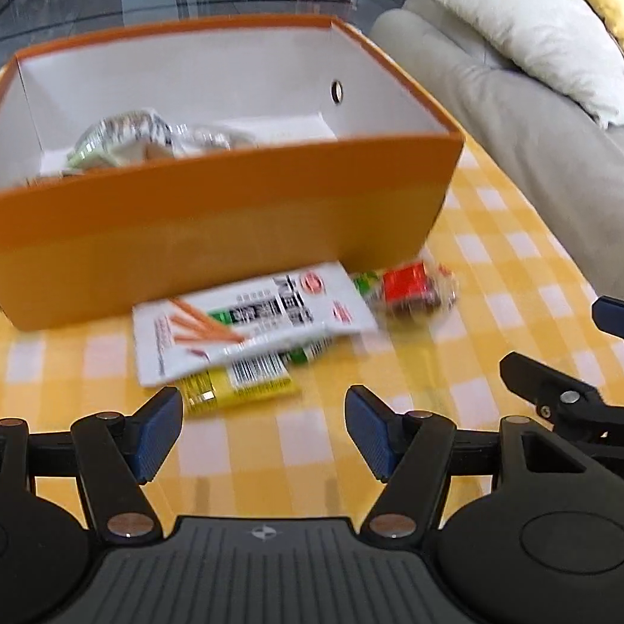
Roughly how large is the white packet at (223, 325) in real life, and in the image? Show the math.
True size ≈ 13.4 cm
Endpoints: (135, 348), (357, 291)
Size in pixels = √((357 − 135)² + (348 − 291)²) = 229 px
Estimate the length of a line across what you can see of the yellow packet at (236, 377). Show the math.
True size ≈ 2.3 cm
Endpoints: (233, 363), (242, 403)
Size in pixels = √((242 − 233)² + (403 − 363)²) = 41 px
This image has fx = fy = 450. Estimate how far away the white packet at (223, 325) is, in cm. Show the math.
Depth = focal length × true size ÷ size in pixels = 450 × 13.4 ÷ 229 = 26.3 cm
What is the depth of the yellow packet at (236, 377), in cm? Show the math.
Depth = focal length × true size ÷ size in pixels = 450 × 2.3 ÷ 41 = 25.2 cm
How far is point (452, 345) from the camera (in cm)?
27.5
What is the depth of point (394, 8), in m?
2.001
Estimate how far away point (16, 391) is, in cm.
24.0
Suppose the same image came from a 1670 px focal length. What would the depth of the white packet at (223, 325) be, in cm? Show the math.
Depth = focal length × true size ÷ size in pixels = 1670 × 13.4 ÷ 229 = 97.7 cm
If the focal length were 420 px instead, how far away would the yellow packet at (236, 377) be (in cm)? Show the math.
Depth = focal length × true size ÷ size in pixels = 420 × 2.3 ÷ 41 = 23.6 cm
